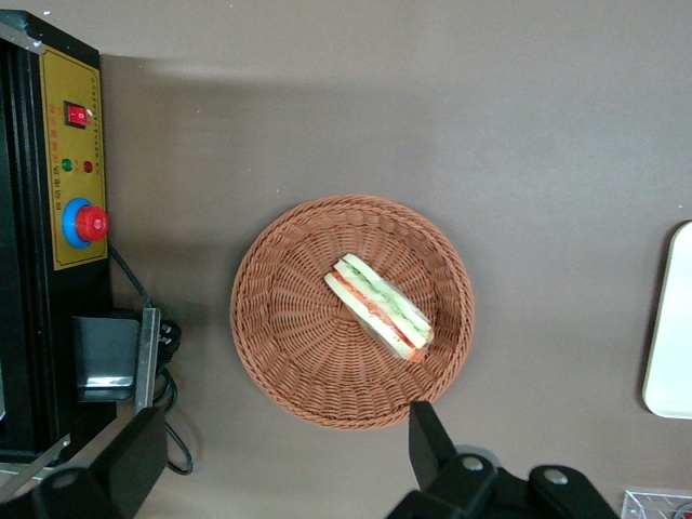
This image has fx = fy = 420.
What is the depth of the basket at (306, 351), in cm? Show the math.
Real span ≈ 28.9 cm
Edges: (230, 312), (473, 312)
Span in pixels = 473 − 230 = 243 px
Distance = focal length × real span ÷ span in pixels = 420 × 28.9 ÷ 243 = 50.0 cm
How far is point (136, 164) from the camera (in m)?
0.535
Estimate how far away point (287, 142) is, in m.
0.523
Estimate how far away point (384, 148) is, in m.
0.520
